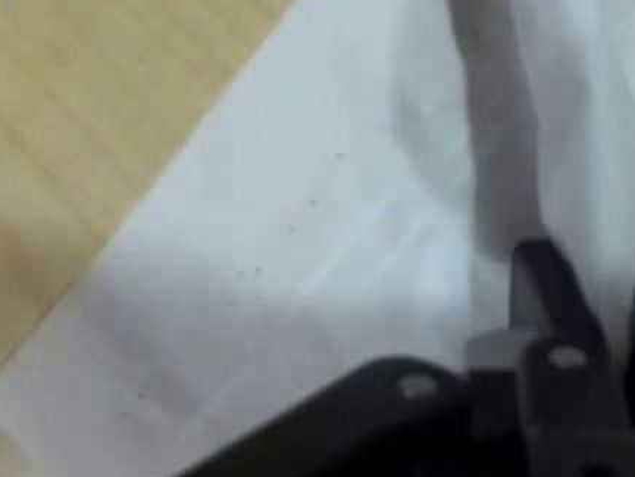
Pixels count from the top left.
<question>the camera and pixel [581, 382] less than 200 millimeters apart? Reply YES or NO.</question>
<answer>YES</answer>
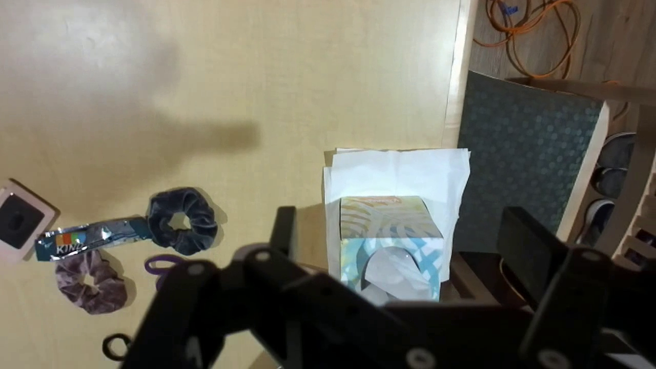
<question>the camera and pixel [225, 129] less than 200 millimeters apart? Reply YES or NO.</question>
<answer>NO</answer>
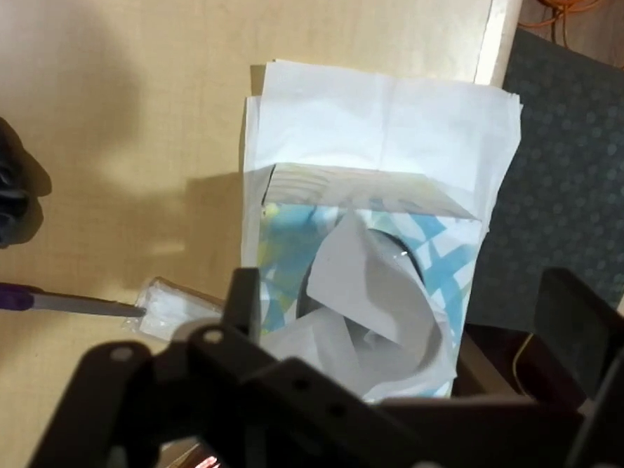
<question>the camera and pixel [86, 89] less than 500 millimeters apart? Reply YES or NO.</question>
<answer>YES</answer>
